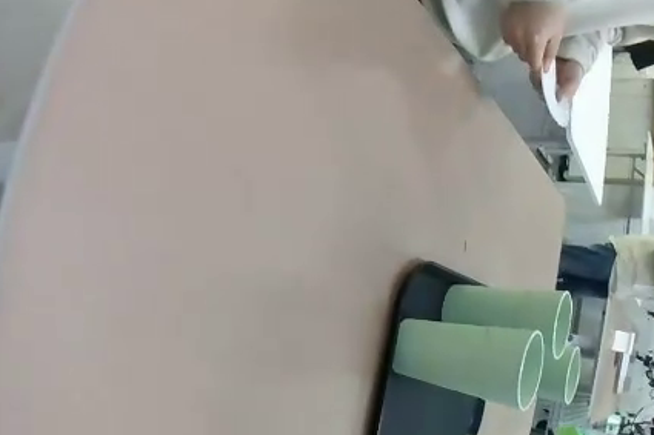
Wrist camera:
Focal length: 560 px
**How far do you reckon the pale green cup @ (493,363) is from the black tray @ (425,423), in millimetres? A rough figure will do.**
221

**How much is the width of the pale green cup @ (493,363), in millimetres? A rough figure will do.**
73

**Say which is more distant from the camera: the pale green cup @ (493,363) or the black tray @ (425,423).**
black tray

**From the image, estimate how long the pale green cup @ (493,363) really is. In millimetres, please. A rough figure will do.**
166

